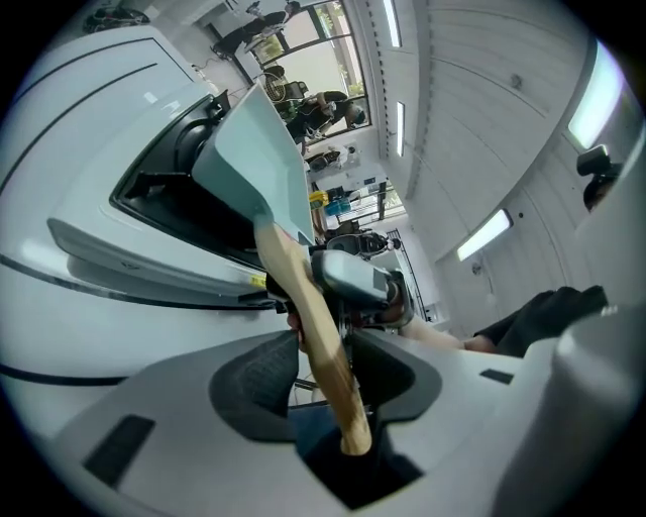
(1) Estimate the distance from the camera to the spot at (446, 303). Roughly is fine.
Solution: 2.9 m
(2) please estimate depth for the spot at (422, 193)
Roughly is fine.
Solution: 3.1 m
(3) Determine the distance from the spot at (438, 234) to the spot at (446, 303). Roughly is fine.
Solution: 1.6 m
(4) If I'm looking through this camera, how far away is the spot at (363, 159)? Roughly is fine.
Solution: 4.1 m
